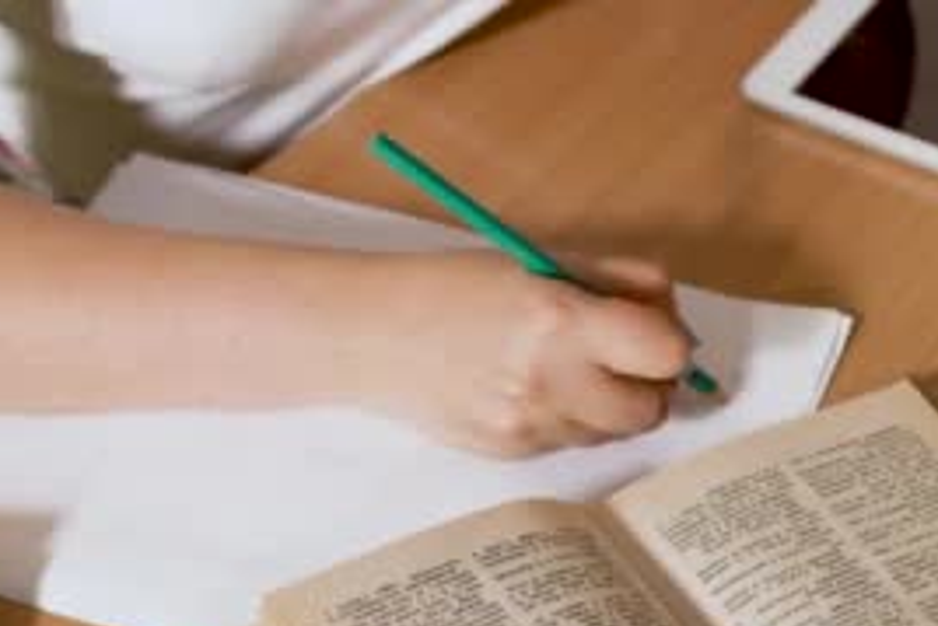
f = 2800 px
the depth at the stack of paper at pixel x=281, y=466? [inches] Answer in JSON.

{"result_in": 38.2}

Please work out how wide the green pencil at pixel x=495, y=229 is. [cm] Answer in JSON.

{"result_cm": 0.8}

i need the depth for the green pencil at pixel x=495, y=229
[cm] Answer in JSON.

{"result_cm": 97.3}

